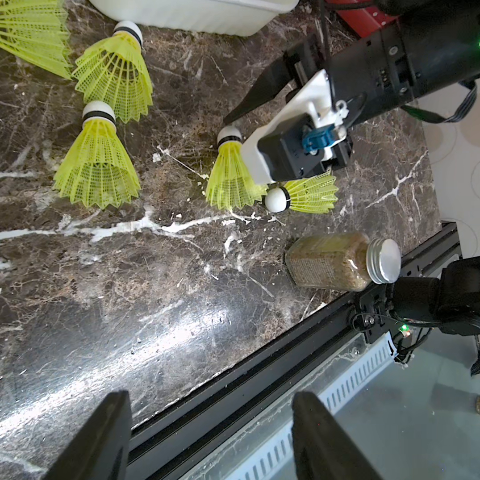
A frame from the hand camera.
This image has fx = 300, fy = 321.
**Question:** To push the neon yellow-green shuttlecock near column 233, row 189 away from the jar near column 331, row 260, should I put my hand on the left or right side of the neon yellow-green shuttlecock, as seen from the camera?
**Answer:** Right

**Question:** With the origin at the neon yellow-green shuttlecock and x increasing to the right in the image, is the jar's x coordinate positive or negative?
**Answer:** Positive

